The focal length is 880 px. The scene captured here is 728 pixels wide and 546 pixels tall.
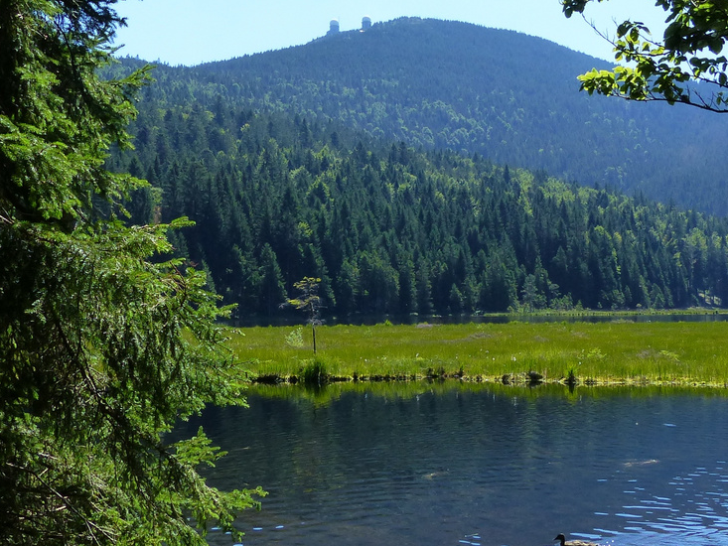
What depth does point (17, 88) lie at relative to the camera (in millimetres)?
5811

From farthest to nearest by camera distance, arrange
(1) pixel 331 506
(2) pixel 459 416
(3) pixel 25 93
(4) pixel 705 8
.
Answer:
1. (2) pixel 459 416
2. (1) pixel 331 506
3. (3) pixel 25 93
4. (4) pixel 705 8

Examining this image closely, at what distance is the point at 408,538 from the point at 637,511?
453cm

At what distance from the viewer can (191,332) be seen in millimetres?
6012

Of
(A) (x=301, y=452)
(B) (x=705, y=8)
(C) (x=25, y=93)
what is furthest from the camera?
(A) (x=301, y=452)

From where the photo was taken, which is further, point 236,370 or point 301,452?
point 301,452

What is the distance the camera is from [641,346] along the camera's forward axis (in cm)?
4585

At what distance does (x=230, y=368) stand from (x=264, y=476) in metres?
14.1

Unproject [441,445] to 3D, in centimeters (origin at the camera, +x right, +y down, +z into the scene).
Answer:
(205, 450, 2301)

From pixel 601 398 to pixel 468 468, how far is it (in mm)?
12223

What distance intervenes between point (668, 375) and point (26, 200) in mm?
33116

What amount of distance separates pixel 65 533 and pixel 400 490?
13.2 metres

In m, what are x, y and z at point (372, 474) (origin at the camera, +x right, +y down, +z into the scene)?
(0.22, 4.49, 19.75)

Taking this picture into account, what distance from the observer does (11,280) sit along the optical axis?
18.0 ft

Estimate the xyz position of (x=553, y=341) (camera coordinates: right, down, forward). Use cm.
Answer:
(1122, 400, 5134)

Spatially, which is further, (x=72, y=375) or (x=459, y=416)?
(x=459, y=416)

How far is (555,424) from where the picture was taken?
84.0 ft

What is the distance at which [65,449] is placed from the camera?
6410 mm

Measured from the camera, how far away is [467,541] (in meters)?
14.6

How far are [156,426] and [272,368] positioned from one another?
32853 mm

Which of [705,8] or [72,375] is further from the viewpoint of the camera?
[72,375]

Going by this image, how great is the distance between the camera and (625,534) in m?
14.7

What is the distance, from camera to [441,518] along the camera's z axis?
1610cm
